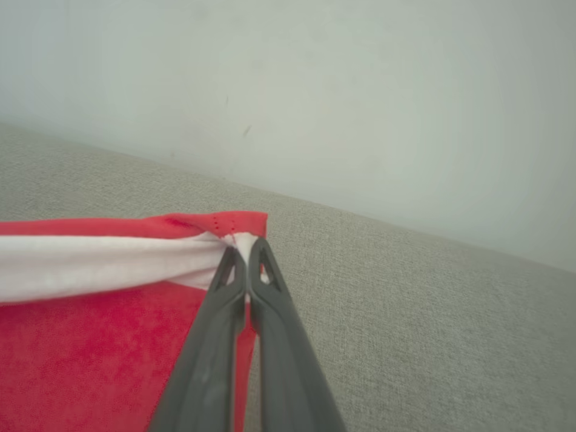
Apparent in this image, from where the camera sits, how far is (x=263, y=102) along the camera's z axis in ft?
1.391

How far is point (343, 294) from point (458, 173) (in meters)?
0.316

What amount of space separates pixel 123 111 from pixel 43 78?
0.505 feet

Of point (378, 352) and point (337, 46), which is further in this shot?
point (337, 46)

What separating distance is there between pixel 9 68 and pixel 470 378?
2.430ft

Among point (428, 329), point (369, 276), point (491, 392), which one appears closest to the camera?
point (491, 392)

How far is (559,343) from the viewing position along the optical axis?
20.6 cm

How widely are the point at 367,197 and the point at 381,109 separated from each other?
12.7 centimetres

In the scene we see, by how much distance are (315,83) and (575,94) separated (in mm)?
295

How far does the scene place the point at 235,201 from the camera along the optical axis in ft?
0.905

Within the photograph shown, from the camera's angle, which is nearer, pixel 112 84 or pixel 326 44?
pixel 326 44

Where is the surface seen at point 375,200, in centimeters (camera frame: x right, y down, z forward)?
(13.1, -2.2, 46.6)

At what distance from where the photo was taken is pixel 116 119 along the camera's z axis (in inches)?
18.82

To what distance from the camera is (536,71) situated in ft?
1.157

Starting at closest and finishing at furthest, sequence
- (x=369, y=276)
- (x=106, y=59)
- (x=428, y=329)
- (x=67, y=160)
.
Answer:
(x=428, y=329), (x=369, y=276), (x=67, y=160), (x=106, y=59)

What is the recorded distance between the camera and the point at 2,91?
48.9 cm

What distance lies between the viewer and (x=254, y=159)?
1.538ft

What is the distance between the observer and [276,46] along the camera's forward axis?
1.273 ft

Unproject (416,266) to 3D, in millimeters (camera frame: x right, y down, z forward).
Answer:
(104, 41, 247)

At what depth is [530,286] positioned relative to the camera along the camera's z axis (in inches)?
10.19

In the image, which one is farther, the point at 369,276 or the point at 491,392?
the point at 369,276

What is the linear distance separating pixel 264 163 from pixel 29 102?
444mm

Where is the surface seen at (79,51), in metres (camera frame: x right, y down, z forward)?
(-0.319, -0.254, 0.432)
